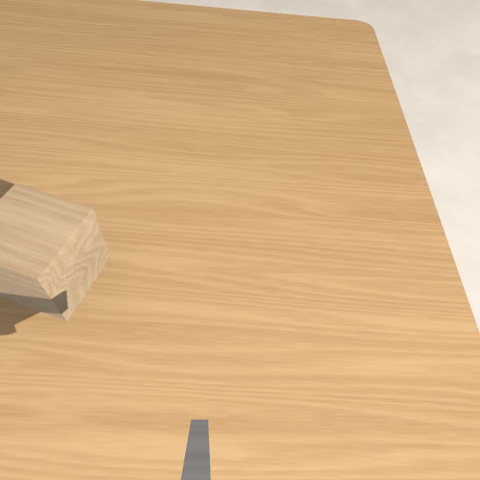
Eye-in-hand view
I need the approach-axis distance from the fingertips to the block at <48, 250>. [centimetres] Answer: Around 7.7 cm
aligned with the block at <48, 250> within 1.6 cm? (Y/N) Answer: N
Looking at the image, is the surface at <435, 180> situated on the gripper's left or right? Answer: Right
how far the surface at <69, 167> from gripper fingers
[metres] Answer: Around 0.180 m
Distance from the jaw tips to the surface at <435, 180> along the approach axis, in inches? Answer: Around 7.2 in
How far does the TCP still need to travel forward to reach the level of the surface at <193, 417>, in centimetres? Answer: Around 6.0 cm
